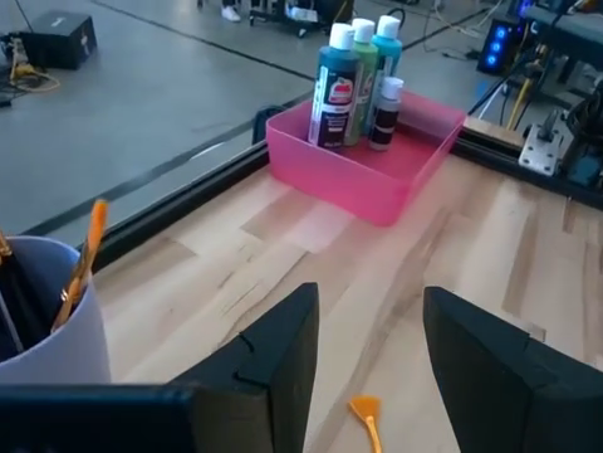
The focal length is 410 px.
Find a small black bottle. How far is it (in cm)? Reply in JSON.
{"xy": [386, 111], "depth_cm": 55.6}
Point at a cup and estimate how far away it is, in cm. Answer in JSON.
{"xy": [68, 359], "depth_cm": 17.1}
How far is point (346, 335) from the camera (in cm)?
33.6
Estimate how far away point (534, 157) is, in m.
0.608
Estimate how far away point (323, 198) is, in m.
0.476
